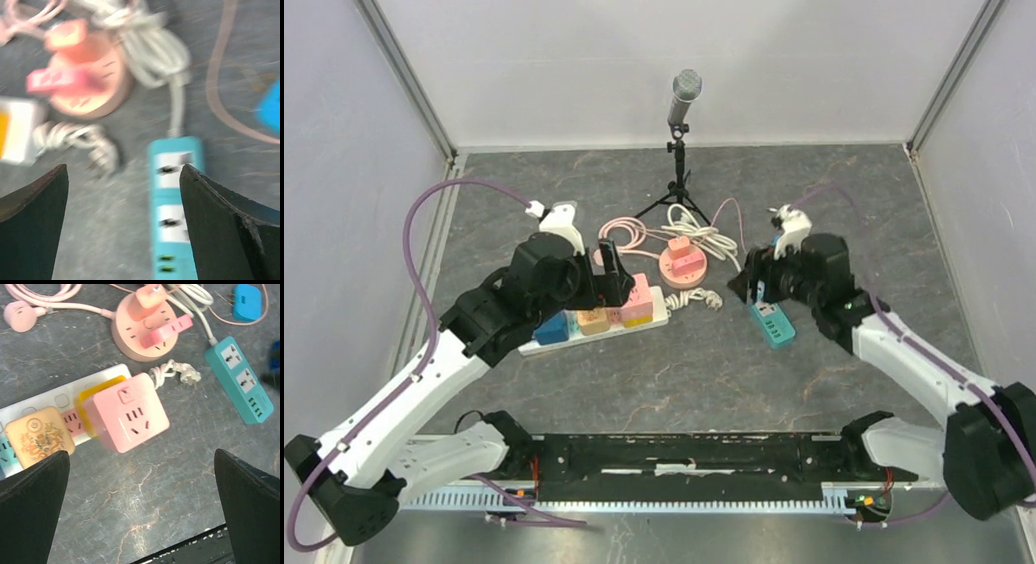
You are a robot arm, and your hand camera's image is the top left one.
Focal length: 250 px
Between the teal power strip near (173, 199) and the spot at pixel (104, 138), the lens is nearest to the teal power strip near (173, 199).
Measured from the camera, the spot at pixel (268, 102) sits behind the spot at pixel (264, 265) by 18.2cm.
The spot at pixel (68, 261) sits 29.3cm from the camera.
